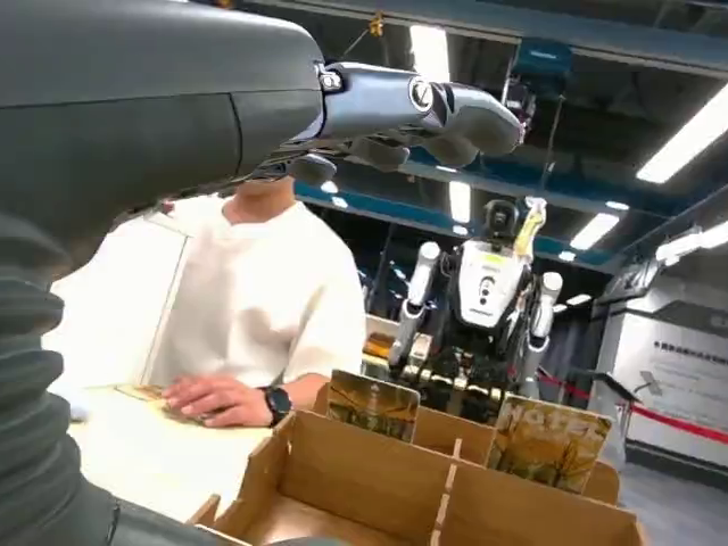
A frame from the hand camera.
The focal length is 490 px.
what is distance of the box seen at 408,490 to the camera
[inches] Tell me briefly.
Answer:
In this image, the depth of the box seen at 408,490 is roughly 9.6 inches.
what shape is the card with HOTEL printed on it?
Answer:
Flat and rectangular
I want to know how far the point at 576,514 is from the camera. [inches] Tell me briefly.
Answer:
Along the camera's viewing axis, the point at 576,514 is 8.8 inches out.
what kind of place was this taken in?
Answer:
Indoor robotics lab or exhibition space
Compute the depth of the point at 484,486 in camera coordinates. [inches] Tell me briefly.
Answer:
The distance from the camera to the point at 484,486 is 9.3 inches.
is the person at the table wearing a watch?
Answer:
Yes, there's a dark watch on their wrist.
